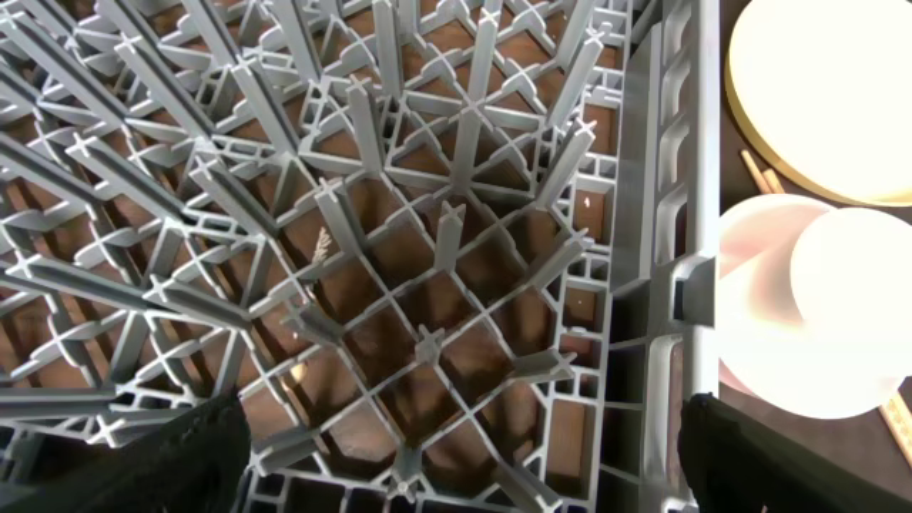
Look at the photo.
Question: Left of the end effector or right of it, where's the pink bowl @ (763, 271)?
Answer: right

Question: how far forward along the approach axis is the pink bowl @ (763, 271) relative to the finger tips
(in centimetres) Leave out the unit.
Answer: 12.9

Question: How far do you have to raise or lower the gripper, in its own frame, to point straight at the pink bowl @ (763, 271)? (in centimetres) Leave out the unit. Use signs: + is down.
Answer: 3.3

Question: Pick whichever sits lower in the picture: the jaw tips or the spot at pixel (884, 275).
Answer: the jaw tips

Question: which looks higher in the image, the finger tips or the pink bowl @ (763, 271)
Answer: the pink bowl @ (763, 271)

